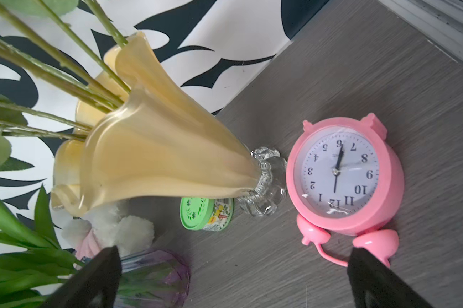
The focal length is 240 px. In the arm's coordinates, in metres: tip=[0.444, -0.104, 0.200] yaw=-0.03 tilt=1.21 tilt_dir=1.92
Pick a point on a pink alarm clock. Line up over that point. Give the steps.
Pink alarm clock: pixel (345, 173)
Going straight down, the gripper lands at: (397, 278)
Gap right in the picture ≈ -0.011 m
Gap up in the picture ≈ 0.084 m
Picture right, in the arm's axes = (cos(yaw), sin(yaw)) = (cos(-0.03), sin(-0.03)) = (1.000, -0.030)
Picture up, in the arm's axes = (-sin(yaw), cos(yaw)) = (0.030, 1.000)
Move = gap right × picture right + gap up × picture up = -0.011 × (1.000, -0.030) + 0.084 × (0.030, 1.000) = (-0.008, 0.084) m
Target = tip + move = (0.444, -0.104) + (-0.008, 0.084) = (0.436, -0.020) m
Length of the move = √((-0.008)² + 0.084²) = 0.084 m
Lined up before the move (within 0.02 m)? 0.084 ≥ 0.02, so no
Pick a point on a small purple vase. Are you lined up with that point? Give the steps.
Small purple vase: pixel (155, 276)
Going straight down, the gripper lands at: (397, 278)
Gap right in the picture ≈ -0.286 m
Gap up in the picture ≈ 0.007 m
Picture right, in the arm's axes = (cos(yaw), sin(yaw)) = (cos(-0.03), sin(-0.03)) = (1.000, -0.030)
Picture up, in the arm's axes = (-sin(yaw), cos(yaw)) = (0.030, 1.000)
Move = gap right × picture right + gap up × picture up = -0.286 × (1.000, -0.030) + 0.007 × (0.030, 1.000) = (-0.286, 0.016) m
Target = tip + move = (0.444, -0.104) + (-0.286, 0.016) = (0.158, -0.088) m
Length of the move = √((-0.286)² + 0.016²) = 0.286 m
Lined up (within 0.02 m)? 0.286 ≥ 0.02, so no
